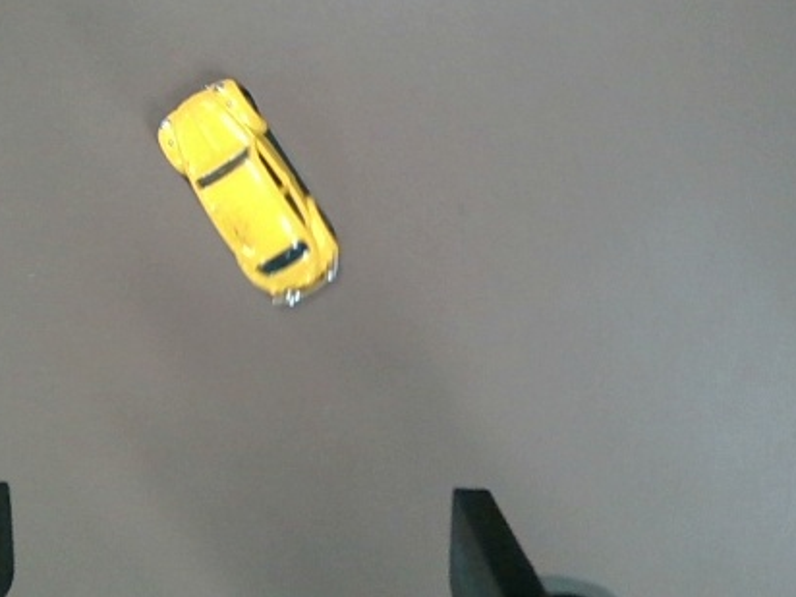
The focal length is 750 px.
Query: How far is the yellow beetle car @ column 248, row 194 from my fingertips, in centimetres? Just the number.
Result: 18.6
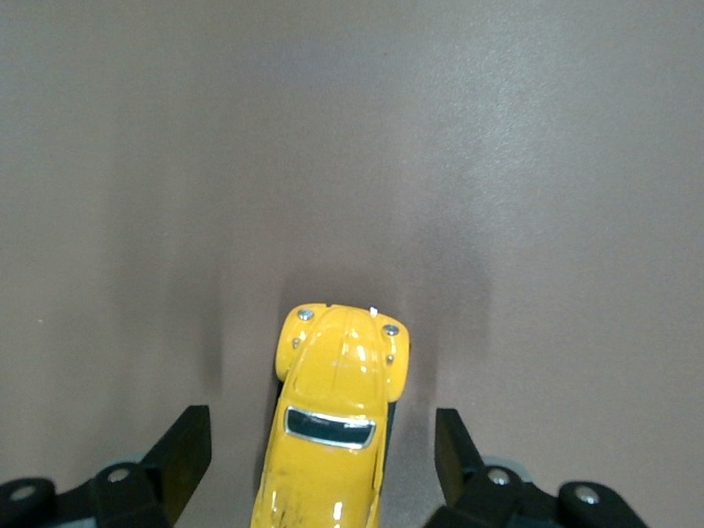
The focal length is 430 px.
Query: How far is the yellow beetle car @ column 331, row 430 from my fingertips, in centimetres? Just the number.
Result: 3.4
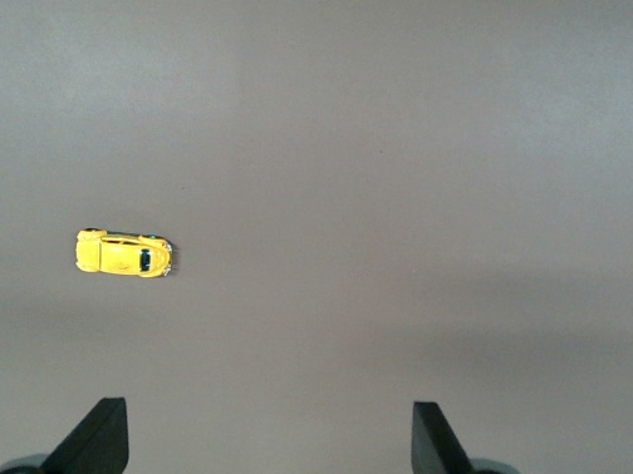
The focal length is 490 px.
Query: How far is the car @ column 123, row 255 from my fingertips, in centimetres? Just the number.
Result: 40.9
